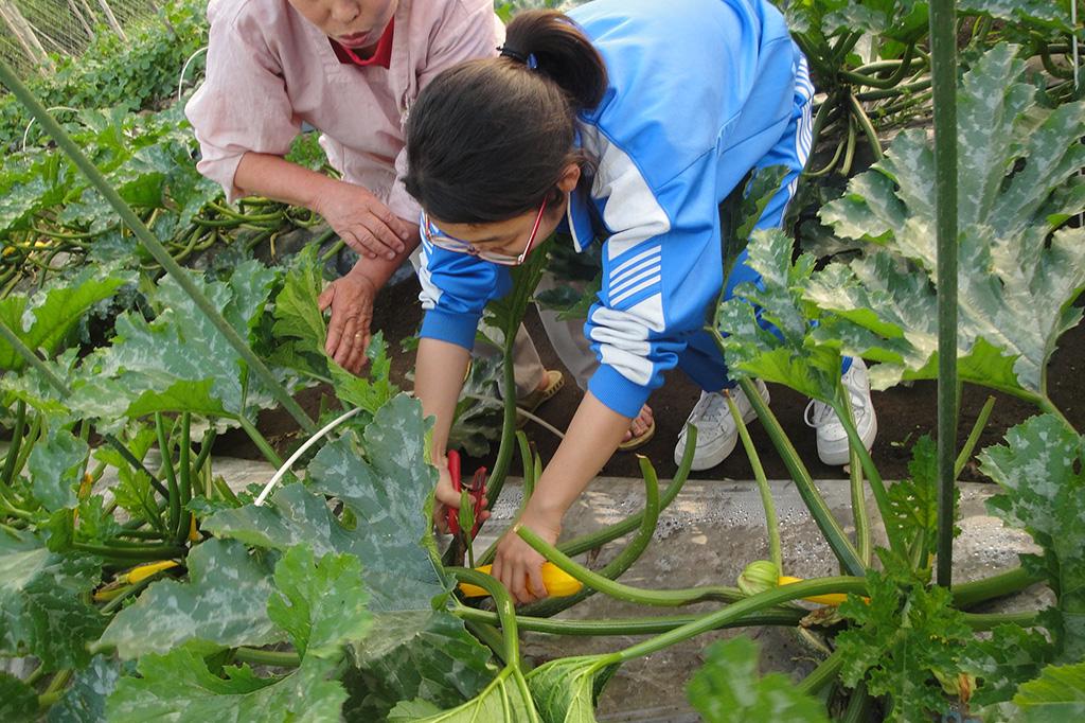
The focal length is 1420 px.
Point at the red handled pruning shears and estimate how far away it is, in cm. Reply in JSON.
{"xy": [470, 490], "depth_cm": 224.5}
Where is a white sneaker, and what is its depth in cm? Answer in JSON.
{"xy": [832, 424], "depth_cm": 251.4}
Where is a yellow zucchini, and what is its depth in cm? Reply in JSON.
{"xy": [549, 580], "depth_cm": 199.6}
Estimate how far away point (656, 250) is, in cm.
202.1
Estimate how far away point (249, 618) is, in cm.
178.3
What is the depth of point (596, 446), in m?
2.063
